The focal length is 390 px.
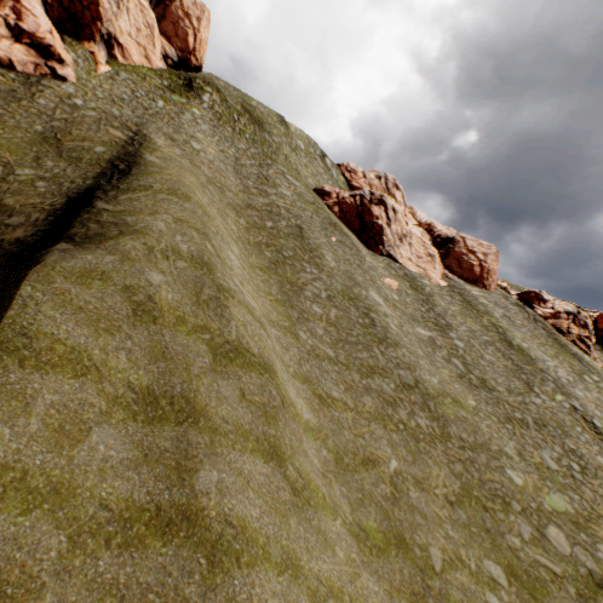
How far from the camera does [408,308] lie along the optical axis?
1405 inches

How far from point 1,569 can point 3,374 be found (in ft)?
14.1

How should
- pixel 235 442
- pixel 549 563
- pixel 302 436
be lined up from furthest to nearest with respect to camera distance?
pixel 549 563 > pixel 302 436 > pixel 235 442

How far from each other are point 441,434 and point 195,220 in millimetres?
18034

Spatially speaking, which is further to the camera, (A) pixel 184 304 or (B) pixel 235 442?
(A) pixel 184 304

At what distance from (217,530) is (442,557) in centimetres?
1140

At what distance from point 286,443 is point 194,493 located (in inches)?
180

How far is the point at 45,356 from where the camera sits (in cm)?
986

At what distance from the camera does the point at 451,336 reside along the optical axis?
34622mm

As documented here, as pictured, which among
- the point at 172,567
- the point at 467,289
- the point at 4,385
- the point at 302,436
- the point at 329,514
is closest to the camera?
the point at 172,567

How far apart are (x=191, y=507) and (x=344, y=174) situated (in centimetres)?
6366

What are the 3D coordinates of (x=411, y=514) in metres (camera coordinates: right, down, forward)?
(4.64, 9.15, 16.90)

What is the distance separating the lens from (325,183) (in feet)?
190

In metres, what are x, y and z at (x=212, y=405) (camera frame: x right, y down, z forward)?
(-2.90, 3.35, 12.22)

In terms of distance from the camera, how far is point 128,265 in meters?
13.8

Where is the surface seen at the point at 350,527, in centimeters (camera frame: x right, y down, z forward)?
(173, 823, 1410)

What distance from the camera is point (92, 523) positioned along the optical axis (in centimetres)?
800

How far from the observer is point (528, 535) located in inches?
779

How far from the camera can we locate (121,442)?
9709 mm

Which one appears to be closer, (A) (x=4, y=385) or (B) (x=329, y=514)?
(A) (x=4, y=385)

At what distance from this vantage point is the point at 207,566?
8549 millimetres

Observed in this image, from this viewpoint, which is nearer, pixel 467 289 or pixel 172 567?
pixel 172 567

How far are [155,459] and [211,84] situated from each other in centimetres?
4914
